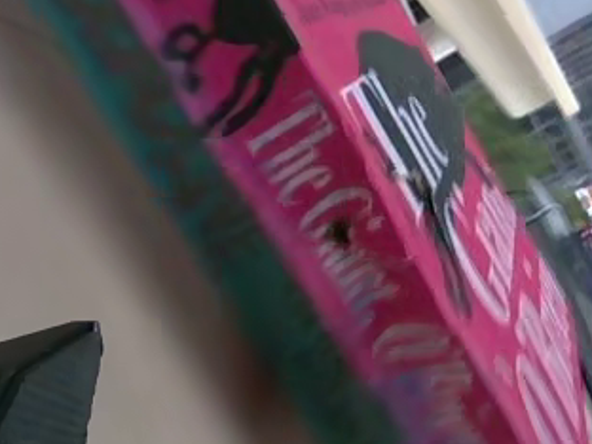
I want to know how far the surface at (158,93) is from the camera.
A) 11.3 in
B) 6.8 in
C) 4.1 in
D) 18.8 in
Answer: B) 6.8 in
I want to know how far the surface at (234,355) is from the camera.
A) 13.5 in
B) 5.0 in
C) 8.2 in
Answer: C) 8.2 in
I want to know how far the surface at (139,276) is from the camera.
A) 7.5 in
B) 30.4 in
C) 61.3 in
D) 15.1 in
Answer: A) 7.5 in
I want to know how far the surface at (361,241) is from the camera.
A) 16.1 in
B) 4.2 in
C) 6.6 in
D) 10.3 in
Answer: C) 6.6 in
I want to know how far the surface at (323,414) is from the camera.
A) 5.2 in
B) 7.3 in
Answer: B) 7.3 in
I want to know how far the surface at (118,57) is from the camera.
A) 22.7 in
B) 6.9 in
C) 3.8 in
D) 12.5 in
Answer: B) 6.9 in
